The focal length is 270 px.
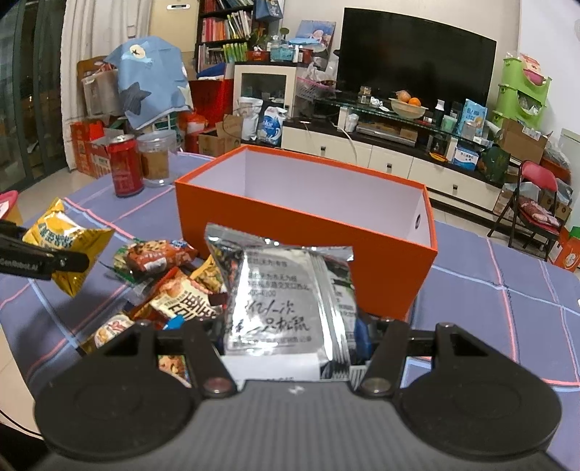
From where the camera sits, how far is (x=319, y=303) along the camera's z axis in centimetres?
11.4

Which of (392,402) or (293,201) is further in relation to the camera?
(293,201)

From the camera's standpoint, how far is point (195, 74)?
5.998ft

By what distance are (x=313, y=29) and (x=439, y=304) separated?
2.204 metres

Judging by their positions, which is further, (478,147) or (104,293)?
(478,147)

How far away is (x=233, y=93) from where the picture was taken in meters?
1.692

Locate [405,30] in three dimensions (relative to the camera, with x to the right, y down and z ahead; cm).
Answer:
(65.4, -129.5, 119.0)

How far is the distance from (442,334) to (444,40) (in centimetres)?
182.3

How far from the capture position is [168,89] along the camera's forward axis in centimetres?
117.4

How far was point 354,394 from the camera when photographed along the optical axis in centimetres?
5.3

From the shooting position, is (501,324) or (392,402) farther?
(501,324)

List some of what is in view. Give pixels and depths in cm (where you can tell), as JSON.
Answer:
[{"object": "open orange box", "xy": [308, 236], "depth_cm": 25.1}, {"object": "red folding chair", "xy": [539, 176]}, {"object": "TV stand", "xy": [399, 152], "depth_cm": 136.9}, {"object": "silver snack packet", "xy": [286, 301]}]

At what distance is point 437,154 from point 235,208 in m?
1.440

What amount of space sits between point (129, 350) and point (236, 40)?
2.297m

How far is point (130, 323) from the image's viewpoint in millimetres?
209

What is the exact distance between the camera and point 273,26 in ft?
5.396

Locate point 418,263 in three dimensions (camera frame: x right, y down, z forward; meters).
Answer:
(0.107, 0.021, 0.227)

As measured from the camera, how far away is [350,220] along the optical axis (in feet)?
1.348
